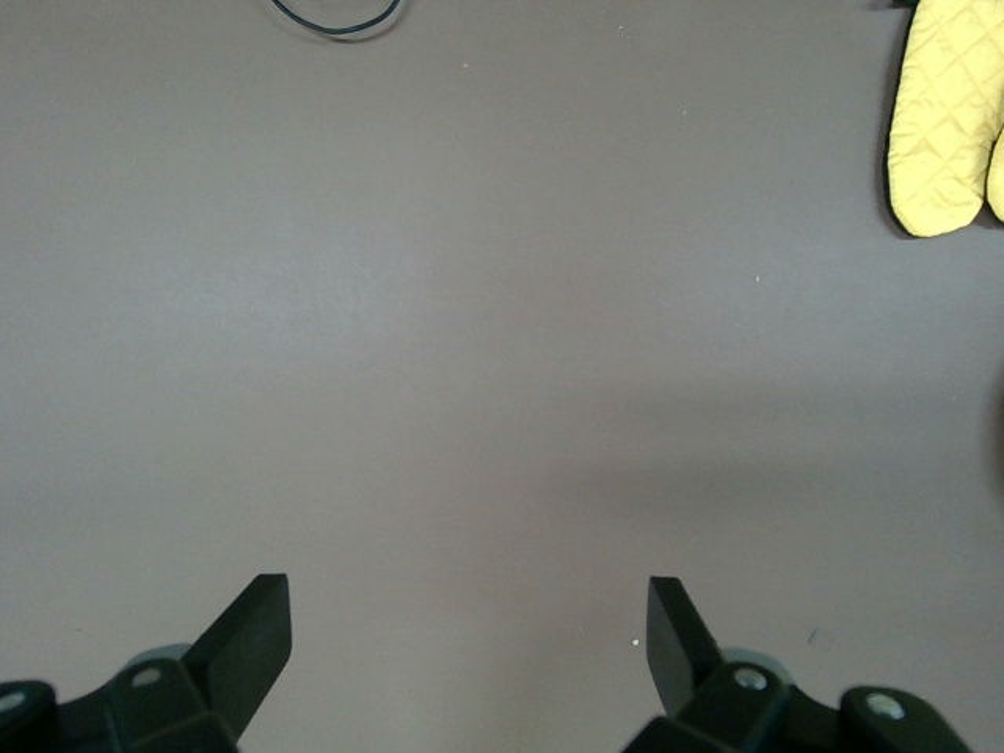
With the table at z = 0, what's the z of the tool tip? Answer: about 446 mm
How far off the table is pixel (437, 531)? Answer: about 0 mm
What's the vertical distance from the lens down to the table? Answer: about 606 mm
